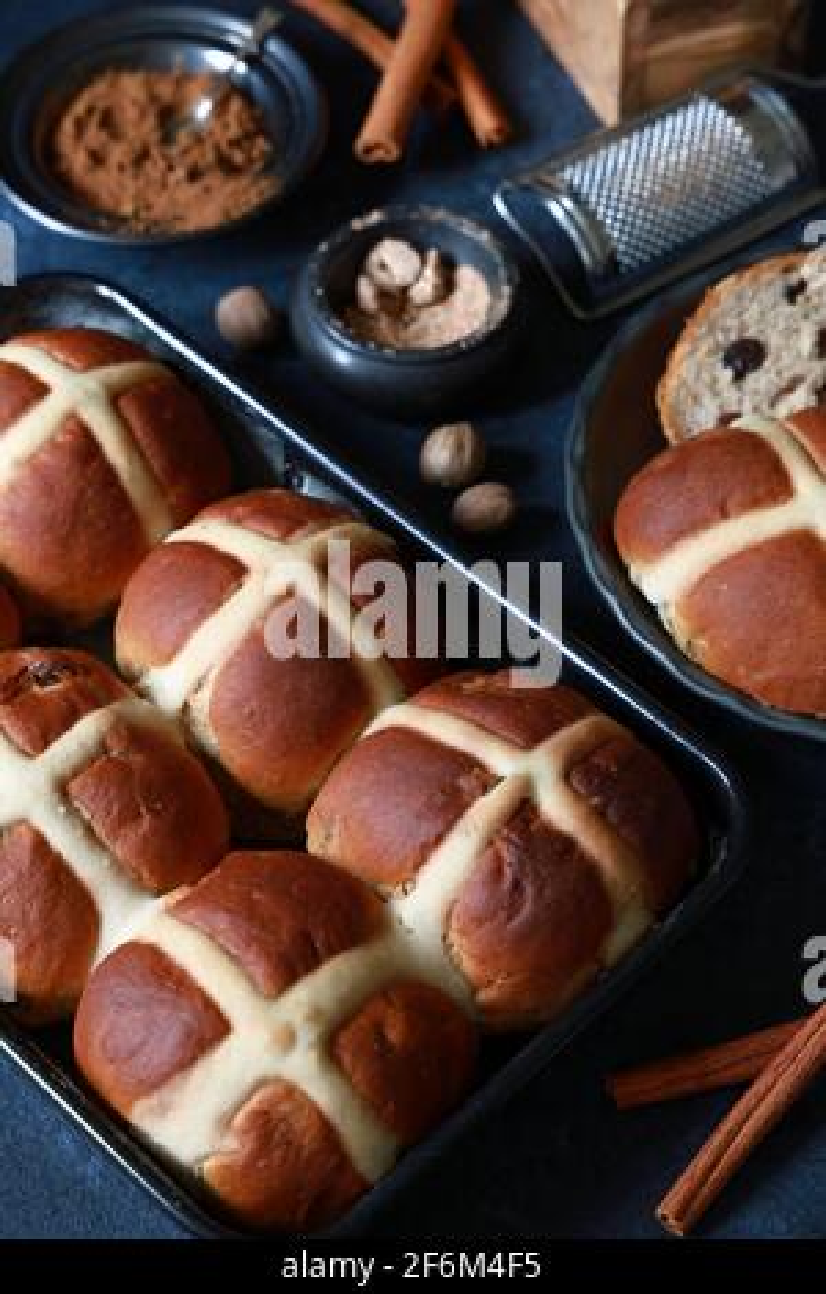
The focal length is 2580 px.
Check whether the distance from the camera to the surface at <207, 714> exceeds 55 inches. True or false?
false

How far is the small bowl of ground spice near <408, 309> away from the cinnamon stick near <700, 1069> in inches?
9.5 inches

Depth-wise, which is further back, the cinnamon stick near <700, 1069> or the small bowl of ground spice near <408, 309>?
the small bowl of ground spice

Say the depth of the ground spice near <158, 155>. Answer in inches.
30.9 inches

Camera distance of the surface at <510, 984> in inches?
23.1 inches

Distance from the ground spice near <158, 155> to the surface at <161, 885> in inches?
10.8 inches

